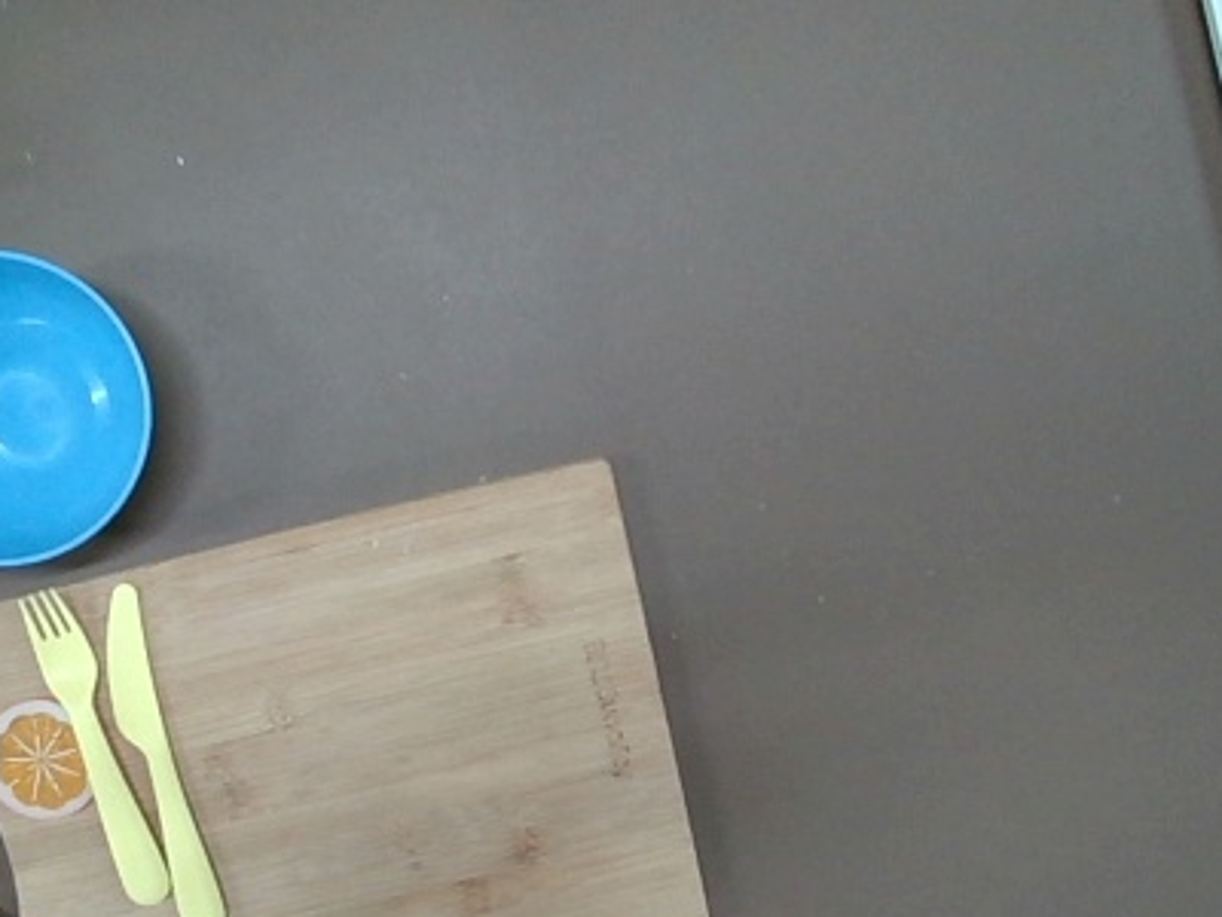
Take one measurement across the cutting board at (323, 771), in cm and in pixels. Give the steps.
Actual span ≈ 32.3 cm
Endpoints: (3, 845), (658, 694)
Span in pixels = √((658 - 3)² + (845 - 694)²) = 672 px
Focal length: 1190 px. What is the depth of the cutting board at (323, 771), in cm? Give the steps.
Depth = focal length × actual span / span in pixels = 1190 × 32.3 / 672 = 57.2 cm
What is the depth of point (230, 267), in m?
0.553
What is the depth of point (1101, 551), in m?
0.579
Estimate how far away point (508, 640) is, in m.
0.563
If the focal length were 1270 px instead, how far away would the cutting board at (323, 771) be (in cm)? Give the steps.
Depth = focal length × actual span / span in pixels = 1270 × 32.3 / 672 = 61.0 cm
